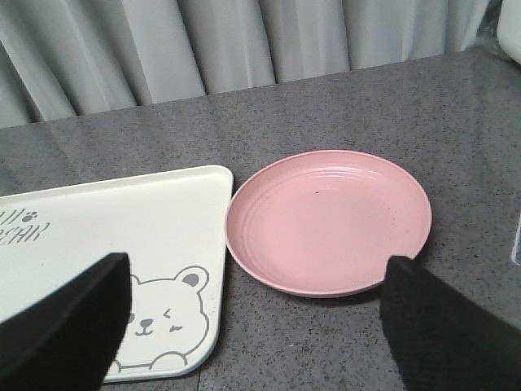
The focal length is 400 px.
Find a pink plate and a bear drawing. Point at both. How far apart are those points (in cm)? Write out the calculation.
Pink plate: at (317, 223), depth ≈ 42.0 cm
Bear drawing: at (167, 327), depth ≈ 35.6 cm
Difference in the image plane ≈ 16.5 cm
Depth difference = 42.0 - 35.6 = 6.4 cm
Straight-line distance = sqrt(difference in the image plane^2 + depth difference^2) = sqrt(16.5^2 + 6.4^2) = 17.7 cm
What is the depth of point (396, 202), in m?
0.414
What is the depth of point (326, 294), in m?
0.330
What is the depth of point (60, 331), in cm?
8.0
